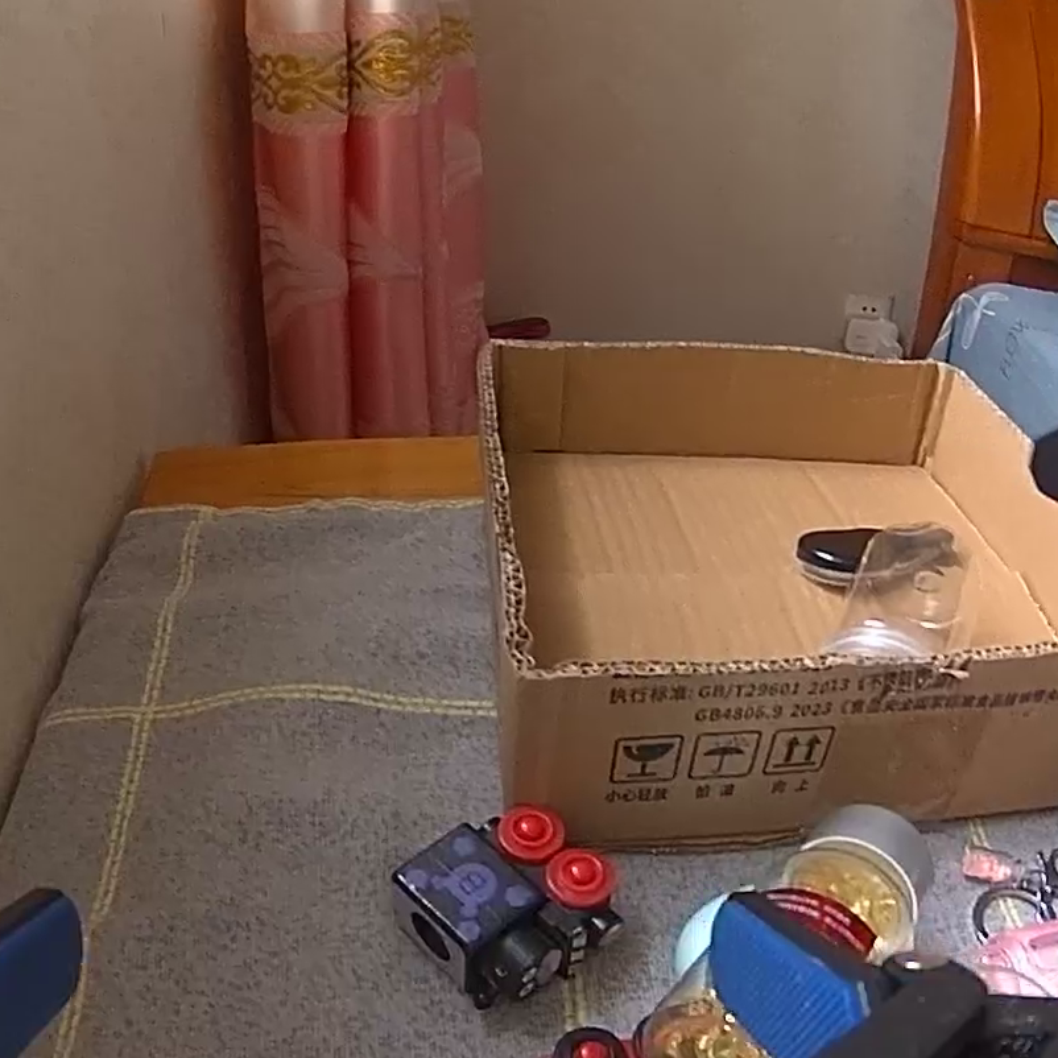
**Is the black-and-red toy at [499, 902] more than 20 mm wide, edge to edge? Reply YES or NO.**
YES.

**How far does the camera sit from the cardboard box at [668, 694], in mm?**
259 mm.

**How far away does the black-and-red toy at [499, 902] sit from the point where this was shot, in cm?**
Depth: 26.2 cm.

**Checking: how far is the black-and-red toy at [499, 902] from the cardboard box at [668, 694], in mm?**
Looks like 73 mm.

